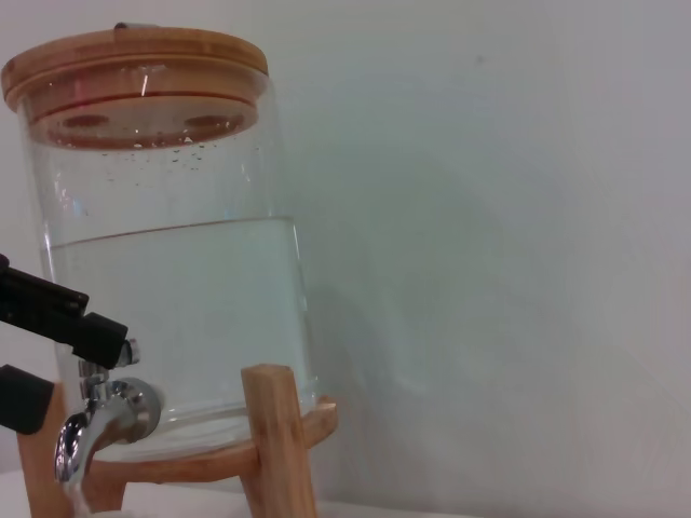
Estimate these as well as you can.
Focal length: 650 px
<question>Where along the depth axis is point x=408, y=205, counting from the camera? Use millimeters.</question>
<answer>Estimated at 473 mm.</answer>
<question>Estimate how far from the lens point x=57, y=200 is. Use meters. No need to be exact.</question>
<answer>Close to 0.35 m.</answer>
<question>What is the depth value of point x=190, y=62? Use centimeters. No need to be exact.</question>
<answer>Depth: 34 cm.</answer>
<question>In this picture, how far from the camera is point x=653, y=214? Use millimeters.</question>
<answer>390 mm from the camera.</answer>
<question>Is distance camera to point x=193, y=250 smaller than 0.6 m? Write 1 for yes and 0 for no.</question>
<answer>1</answer>
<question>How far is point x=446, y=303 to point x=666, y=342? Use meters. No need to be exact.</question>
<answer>Around 0.14 m.</answer>
